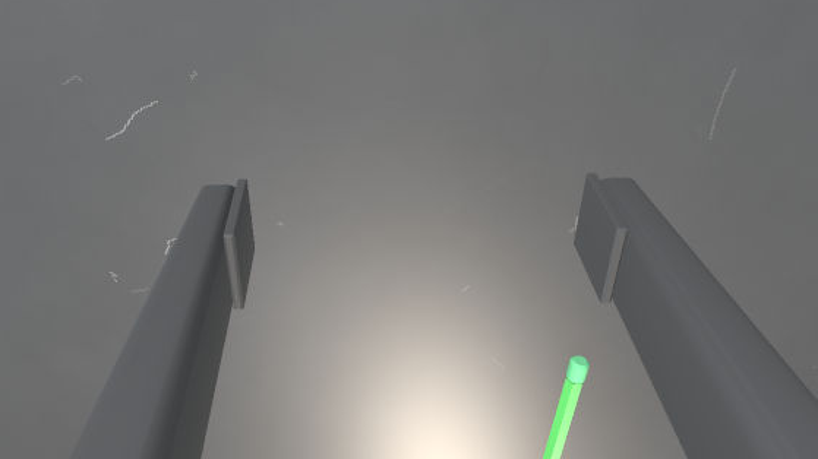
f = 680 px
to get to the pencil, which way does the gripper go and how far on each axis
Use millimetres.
I'd say 71 mm right, 160 mm down and 79 mm forward.

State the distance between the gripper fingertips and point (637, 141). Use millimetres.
Around 127 mm, I'd say.

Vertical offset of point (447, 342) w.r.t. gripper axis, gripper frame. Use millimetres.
121 mm down in the tool frame.

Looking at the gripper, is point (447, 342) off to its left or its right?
The answer is right.

